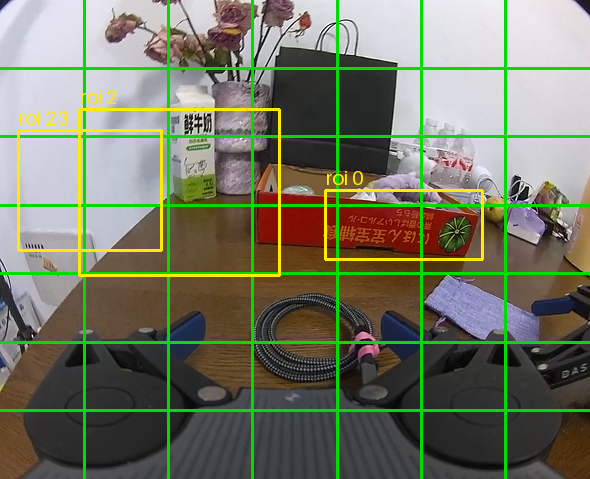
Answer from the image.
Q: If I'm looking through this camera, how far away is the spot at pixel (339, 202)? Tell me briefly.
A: I'd say 34.0 cm.
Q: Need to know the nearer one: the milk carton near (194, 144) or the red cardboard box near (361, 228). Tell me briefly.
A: Pretty sure it's the red cardboard box.
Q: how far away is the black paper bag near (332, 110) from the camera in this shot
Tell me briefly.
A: That's 51.6 cm.
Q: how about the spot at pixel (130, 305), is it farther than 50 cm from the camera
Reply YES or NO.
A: NO.
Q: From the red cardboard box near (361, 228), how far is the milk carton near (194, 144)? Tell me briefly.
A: About 35.4 cm.
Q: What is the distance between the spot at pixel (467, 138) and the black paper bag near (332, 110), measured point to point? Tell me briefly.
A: About 42.8 cm, straight-line.
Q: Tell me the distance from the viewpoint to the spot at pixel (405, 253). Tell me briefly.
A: The spot at pixel (405, 253) sits about 37.5 cm away.
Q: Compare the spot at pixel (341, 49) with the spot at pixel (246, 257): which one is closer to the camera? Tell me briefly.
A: The spot at pixel (246, 257).
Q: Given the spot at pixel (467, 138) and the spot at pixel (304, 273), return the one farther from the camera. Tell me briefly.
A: That's the spot at pixel (467, 138).
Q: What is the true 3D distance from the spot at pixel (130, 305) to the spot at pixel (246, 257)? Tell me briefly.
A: That's roughly 15.2 cm.
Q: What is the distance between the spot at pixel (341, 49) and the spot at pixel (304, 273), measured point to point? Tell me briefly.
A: They're about 57.9 cm apart.
